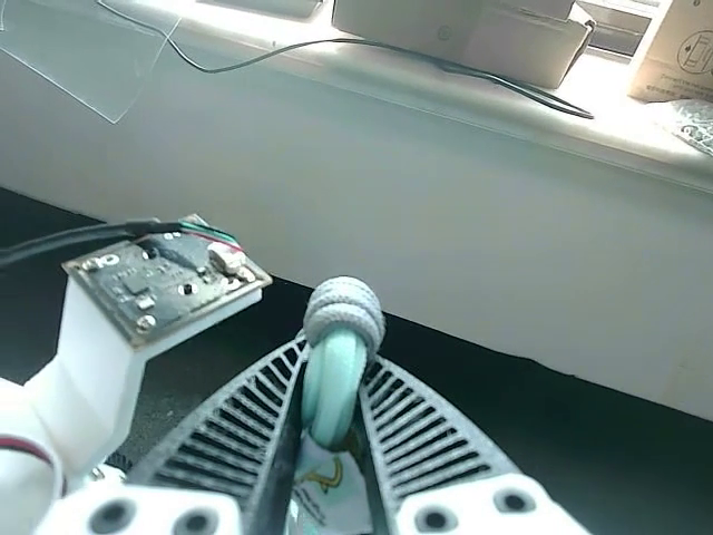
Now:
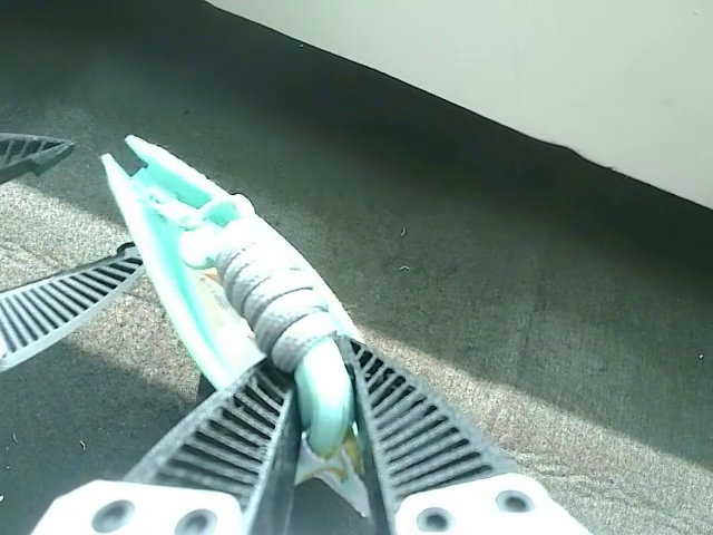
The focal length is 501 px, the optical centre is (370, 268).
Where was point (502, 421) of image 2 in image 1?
out of view
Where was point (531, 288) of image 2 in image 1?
hidden
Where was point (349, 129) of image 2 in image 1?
hidden
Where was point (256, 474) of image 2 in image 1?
on the gripper
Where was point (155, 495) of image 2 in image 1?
on the gripper
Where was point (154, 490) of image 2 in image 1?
on the gripper
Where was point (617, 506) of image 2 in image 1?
out of view
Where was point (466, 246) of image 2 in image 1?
hidden
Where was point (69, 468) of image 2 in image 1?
out of view
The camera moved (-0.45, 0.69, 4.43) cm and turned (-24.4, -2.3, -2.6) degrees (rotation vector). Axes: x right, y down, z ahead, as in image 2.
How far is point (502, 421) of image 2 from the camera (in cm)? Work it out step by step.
Same point in image 1: out of view, so can't triangulate
Depth by eye ≈ 35.2 cm
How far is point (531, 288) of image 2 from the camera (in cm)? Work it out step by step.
Same point in image 1: hidden, so can't triangulate
Depth by eye ≈ 40.4 cm
